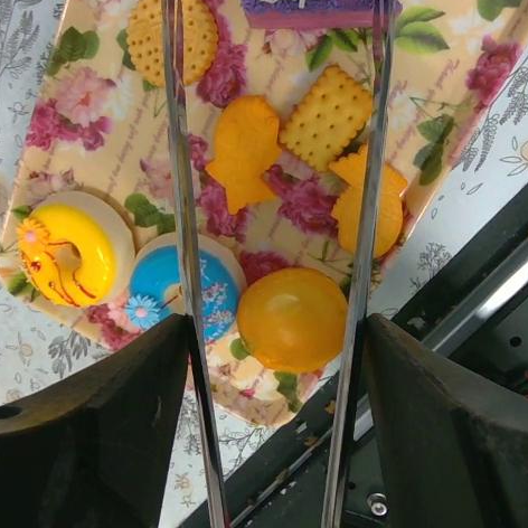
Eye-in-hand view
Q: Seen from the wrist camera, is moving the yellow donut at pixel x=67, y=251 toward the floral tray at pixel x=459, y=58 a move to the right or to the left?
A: Right.
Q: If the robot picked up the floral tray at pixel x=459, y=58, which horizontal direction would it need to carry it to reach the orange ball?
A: Left.
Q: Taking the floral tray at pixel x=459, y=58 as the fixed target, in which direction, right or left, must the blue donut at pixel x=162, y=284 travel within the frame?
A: Right.
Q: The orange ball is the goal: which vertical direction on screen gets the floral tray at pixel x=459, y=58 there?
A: Down.
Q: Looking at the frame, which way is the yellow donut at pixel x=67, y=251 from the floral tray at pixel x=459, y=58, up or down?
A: Down.
